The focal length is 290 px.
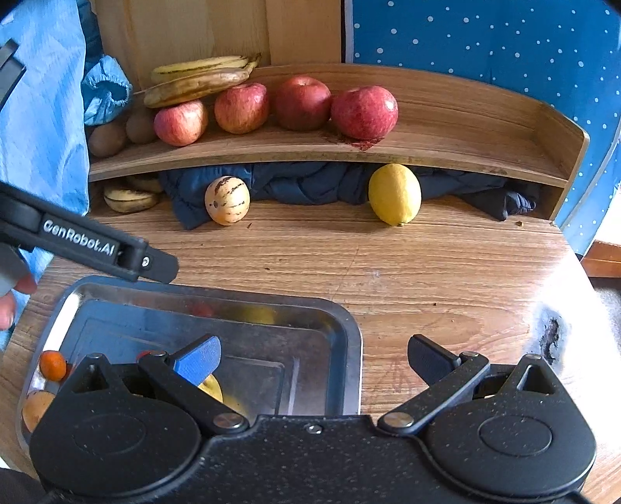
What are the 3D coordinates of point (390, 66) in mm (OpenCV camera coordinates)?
(93, -246, 283)

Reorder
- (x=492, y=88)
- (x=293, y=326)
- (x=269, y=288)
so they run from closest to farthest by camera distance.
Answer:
1. (x=293, y=326)
2. (x=269, y=288)
3. (x=492, y=88)

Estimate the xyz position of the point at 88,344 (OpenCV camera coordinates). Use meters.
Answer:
(-0.214, 0.072, 0.207)

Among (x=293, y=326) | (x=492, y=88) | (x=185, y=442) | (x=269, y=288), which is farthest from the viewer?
(x=492, y=88)

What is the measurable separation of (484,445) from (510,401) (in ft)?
0.065

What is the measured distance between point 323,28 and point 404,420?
0.379m

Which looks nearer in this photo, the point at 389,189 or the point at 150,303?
the point at 150,303

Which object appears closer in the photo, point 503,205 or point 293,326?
point 293,326

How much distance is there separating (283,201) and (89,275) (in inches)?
9.81

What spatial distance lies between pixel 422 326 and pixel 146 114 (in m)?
0.401

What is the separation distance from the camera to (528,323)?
20.9 centimetres

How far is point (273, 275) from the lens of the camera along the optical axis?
0.258m

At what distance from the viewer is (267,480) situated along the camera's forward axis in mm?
40

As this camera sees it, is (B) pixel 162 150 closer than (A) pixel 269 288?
No

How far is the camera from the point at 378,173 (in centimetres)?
27.7

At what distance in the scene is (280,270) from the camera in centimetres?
26.2

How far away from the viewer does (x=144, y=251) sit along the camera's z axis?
0.361 feet

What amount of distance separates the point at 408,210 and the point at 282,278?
135 millimetres

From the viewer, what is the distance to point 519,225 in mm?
291

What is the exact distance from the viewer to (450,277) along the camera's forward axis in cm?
24.8

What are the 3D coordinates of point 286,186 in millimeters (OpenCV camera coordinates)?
(-31, -90, 312)

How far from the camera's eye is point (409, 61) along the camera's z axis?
27.7 centimetres

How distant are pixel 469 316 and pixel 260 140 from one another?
27.4cm
